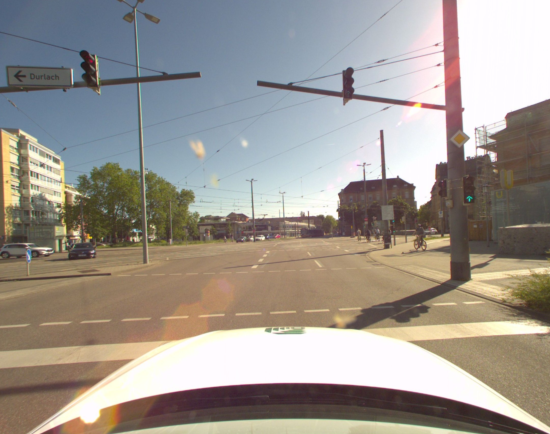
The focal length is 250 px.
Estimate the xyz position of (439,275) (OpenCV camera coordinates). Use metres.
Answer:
(5.67, 2.00, 8.25)

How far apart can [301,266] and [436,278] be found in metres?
5.68

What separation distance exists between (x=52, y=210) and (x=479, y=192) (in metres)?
83.4

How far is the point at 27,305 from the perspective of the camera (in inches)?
234

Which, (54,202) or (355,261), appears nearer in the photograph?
(355,261)

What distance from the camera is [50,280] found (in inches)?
383

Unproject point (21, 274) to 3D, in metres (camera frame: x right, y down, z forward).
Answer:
(-12.09, 2.75, 12.00)

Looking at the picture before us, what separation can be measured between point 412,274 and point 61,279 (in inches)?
530

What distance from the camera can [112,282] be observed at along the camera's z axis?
8.68m

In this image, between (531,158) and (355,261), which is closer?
(355,261)

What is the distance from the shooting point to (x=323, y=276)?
29.1 ft

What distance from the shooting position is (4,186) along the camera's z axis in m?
47.9

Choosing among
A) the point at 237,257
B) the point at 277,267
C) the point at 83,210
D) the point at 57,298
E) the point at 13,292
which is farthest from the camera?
the point at 83,210

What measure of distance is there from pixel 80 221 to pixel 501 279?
6487cm

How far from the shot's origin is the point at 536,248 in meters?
11.2

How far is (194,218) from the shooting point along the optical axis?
78460mm

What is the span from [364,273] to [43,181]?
73.4 m

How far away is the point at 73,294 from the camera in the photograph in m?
6.98

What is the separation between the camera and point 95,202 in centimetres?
5636

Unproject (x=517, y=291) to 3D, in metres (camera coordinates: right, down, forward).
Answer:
(5.09, 1.55, 4.96)

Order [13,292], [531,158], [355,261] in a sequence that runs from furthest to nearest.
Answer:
[531,158] > [355,261] > [13,292]

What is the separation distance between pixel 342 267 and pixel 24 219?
67184 mm
